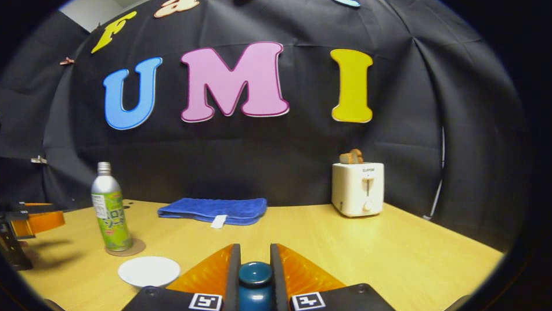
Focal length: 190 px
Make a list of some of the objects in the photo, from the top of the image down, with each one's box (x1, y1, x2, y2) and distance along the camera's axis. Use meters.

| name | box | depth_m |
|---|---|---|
| pink letter M | [181, 42, 289, 123] | 0.556 |
| yellow letter I | [330, 49, 373, 123] | 0.553 |
| blue letter U | [103, 57, 162, 130] | 0.611 |
| green bottle | [91, 162, 132, 252] | 0.258 |
| white toaster | [331, 163, 384, 217] | 0.446 |
| blue towel | [158, 198, 266, 225] | 0.569 |
| round brown coaster | [104, 238, 146, 256] | 0.324 |
| white plate | [118, 256, 180, 288] | 0.162 |

